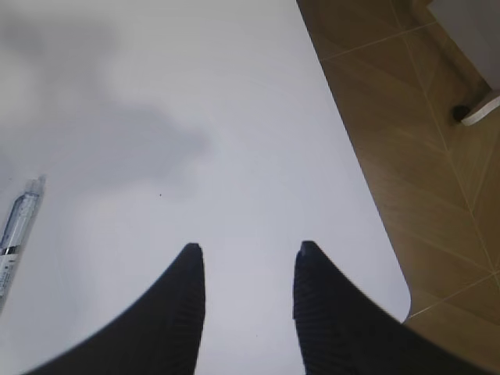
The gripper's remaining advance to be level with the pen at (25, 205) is 179 millimeters.
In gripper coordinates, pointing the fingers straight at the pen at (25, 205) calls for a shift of 177 millimeters left and 80 millimeters down.
